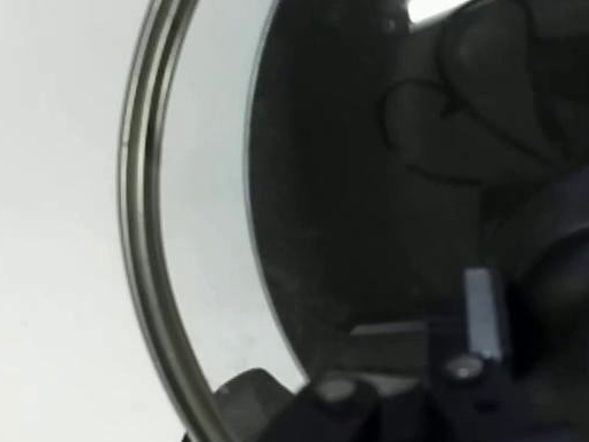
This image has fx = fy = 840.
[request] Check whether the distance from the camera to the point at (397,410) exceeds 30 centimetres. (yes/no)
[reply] no
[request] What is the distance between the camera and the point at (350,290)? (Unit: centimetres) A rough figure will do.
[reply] ~24 centimetres
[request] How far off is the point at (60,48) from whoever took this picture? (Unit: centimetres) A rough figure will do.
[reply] ~39 centimetres
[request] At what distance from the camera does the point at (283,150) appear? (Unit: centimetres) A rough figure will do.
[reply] ~23 centimetres
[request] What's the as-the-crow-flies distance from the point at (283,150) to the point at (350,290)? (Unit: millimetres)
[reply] ~43 millimetres
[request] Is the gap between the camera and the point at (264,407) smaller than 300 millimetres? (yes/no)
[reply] yes
